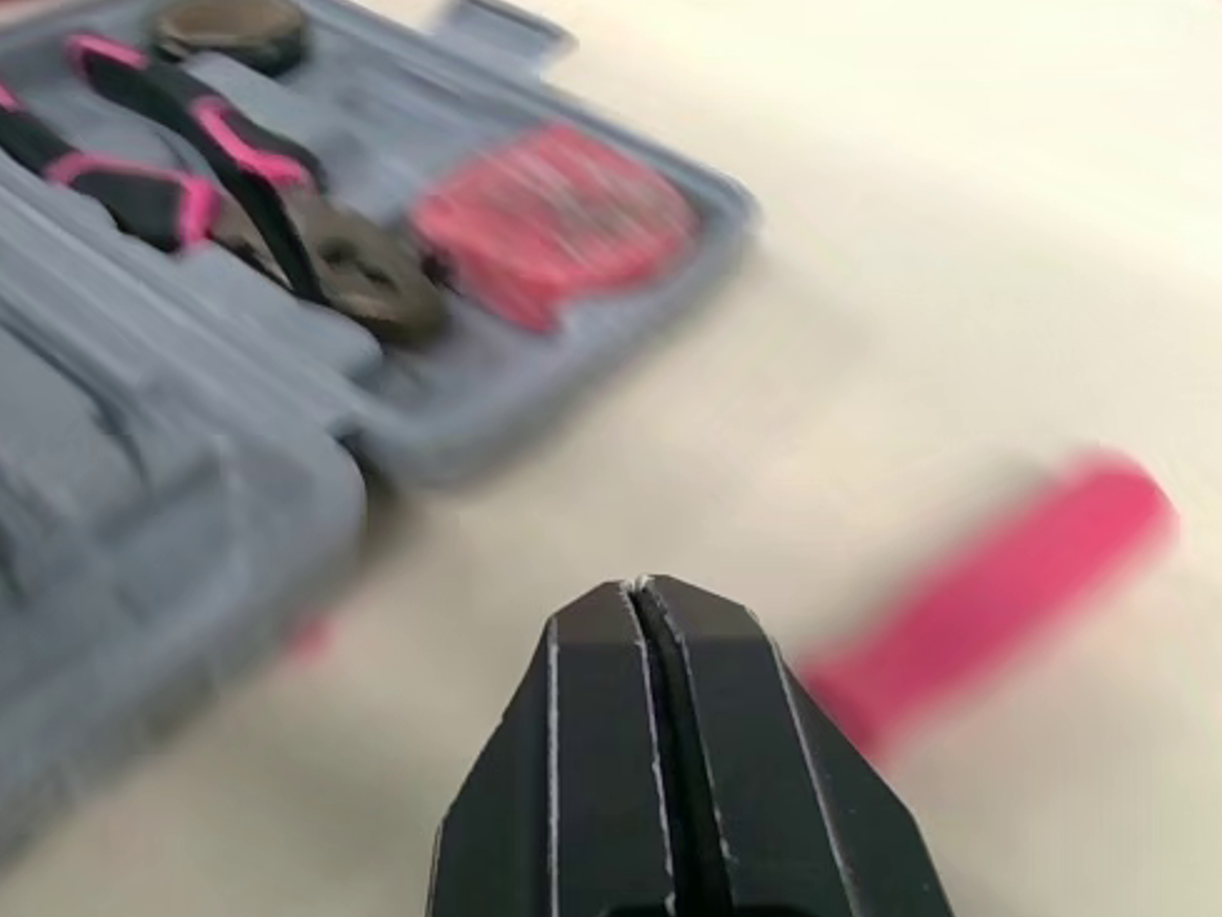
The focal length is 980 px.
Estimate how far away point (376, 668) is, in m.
0.167
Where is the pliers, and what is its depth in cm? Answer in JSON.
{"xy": [658, 765], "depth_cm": 6.5}
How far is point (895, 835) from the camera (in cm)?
6.3
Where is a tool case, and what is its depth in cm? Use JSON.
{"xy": [103, 443], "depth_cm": 17.0}
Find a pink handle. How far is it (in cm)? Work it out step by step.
Pixel: (1015, 580)
Edges: (959, 557), (1023, 643)
Span in the image = sqrt((1023 - 959)**2 + (643 - 557)**2) = 107 px
True span ~ 1.8 cm
Depth = focal length * true span / span in the image = 980 * 1.8 / 107 = 16.5 cm
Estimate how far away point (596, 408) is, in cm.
21.2
